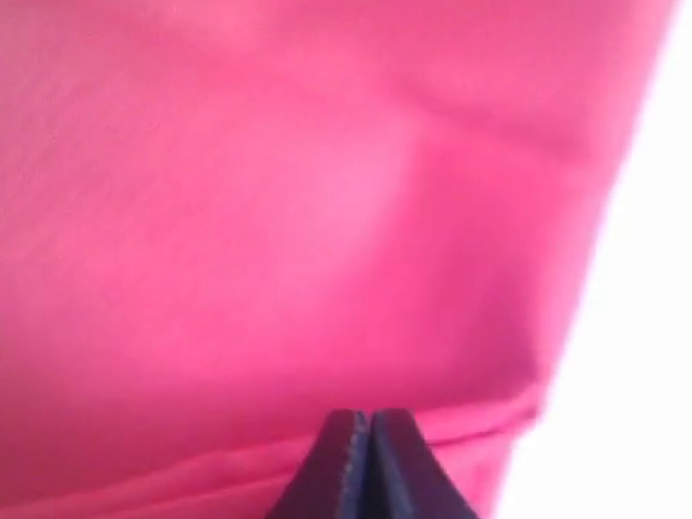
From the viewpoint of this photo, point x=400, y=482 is 0.092 m away.
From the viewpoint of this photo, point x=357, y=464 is 0.097 m away.
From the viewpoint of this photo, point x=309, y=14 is 0.188 m away.
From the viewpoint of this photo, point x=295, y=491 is 0.090 m away.
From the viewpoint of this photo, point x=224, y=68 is 0.183 m away.
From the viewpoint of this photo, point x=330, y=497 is 0.088 m away.
